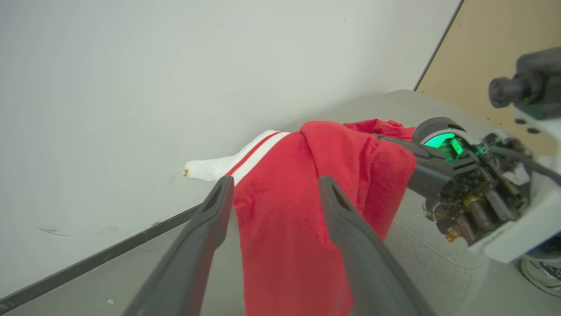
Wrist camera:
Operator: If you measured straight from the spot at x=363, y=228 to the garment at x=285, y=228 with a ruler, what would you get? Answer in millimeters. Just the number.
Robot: 73
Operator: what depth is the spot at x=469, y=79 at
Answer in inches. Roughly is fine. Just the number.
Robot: 48
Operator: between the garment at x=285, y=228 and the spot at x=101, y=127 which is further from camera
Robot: spot at x=101, y=127
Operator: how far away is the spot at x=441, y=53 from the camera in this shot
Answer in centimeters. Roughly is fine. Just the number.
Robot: 132
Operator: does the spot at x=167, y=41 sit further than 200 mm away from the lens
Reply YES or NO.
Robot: YES
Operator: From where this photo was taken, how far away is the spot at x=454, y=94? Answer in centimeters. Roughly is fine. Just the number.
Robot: 129
